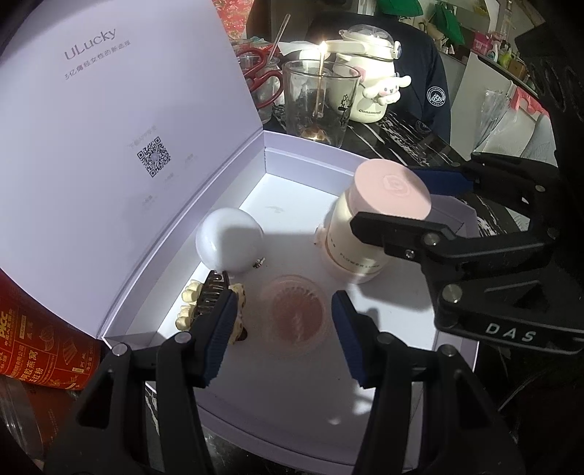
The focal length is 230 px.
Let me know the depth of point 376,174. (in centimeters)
approximately 12.0 cm

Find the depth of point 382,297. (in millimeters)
approximately 170 mm

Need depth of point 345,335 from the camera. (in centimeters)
approximately 8.5 cm

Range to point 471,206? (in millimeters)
approximately 234 mm

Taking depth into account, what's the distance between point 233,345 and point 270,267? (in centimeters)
approximately 7.1 cm

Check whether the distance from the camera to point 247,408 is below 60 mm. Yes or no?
no

